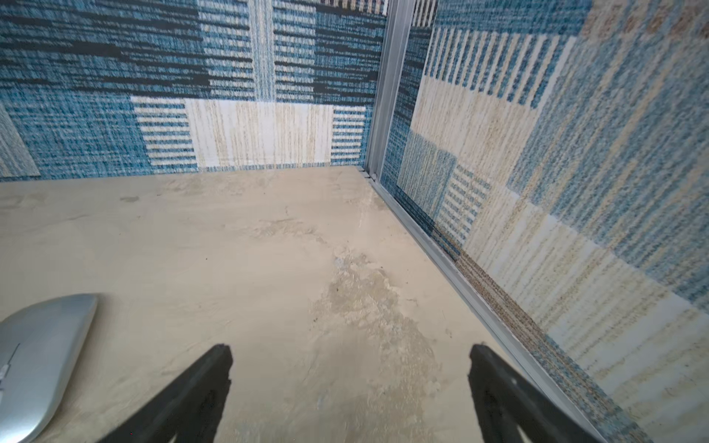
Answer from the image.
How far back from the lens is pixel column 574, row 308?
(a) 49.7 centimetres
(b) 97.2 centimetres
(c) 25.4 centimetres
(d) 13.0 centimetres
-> c
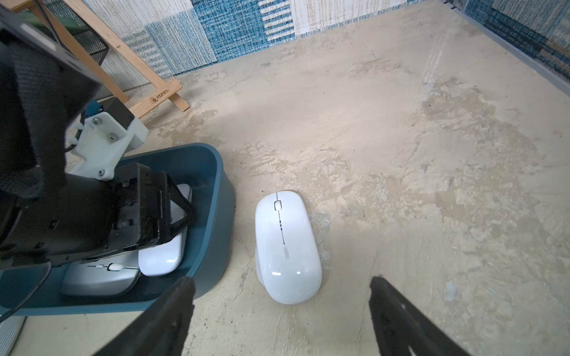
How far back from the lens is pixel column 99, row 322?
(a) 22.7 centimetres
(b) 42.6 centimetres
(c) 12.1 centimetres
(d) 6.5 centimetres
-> a
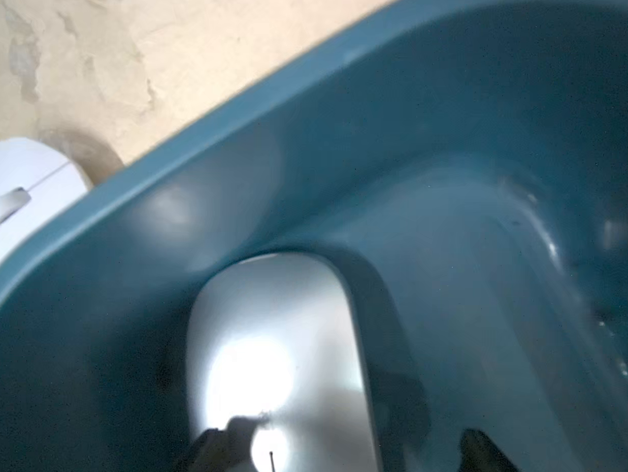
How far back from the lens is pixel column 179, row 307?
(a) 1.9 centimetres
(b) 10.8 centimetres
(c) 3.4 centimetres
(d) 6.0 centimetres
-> b
